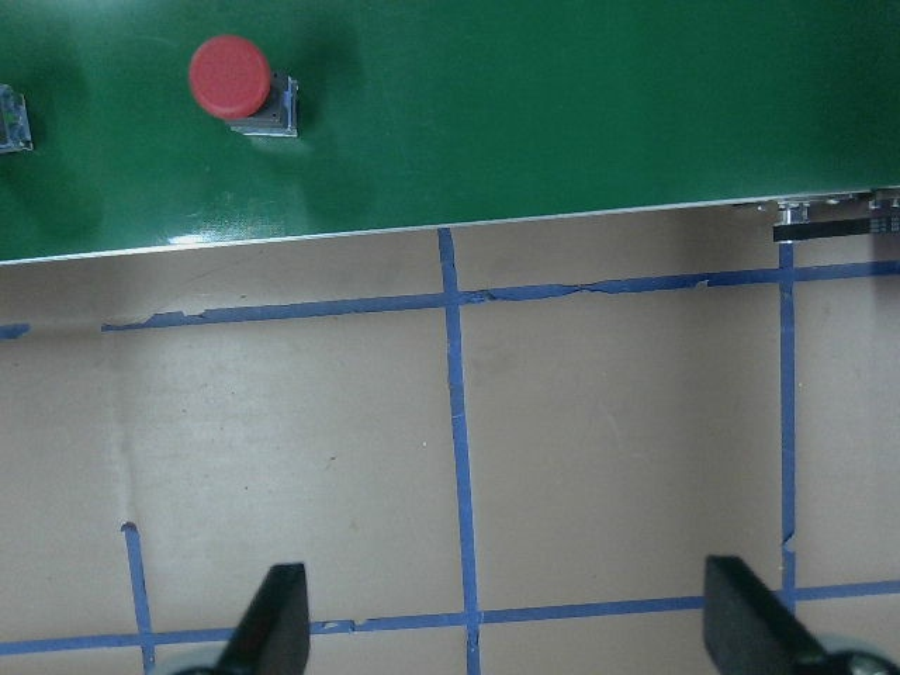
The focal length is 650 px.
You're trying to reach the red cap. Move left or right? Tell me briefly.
Left!

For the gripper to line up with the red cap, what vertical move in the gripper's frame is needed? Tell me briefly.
Approximately 169 millimetres up.

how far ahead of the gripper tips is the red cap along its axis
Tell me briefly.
Looks like 168 millimetres.

